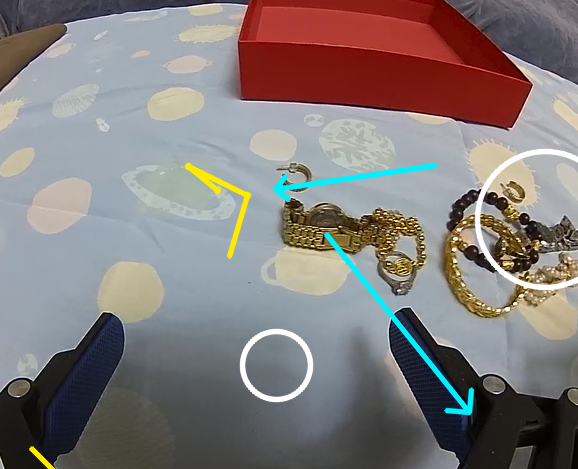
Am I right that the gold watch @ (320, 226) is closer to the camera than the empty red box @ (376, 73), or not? Yes
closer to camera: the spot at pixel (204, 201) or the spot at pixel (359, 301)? The spot at pixel (359, 301)
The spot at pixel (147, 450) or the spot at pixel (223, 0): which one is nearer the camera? The spot at pixel (147, 450)
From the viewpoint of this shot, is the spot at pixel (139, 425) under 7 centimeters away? No
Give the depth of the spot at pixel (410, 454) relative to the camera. 11 centimeters
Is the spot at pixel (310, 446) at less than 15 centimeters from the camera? Yes
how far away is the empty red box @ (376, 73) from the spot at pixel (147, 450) 26 centimeters
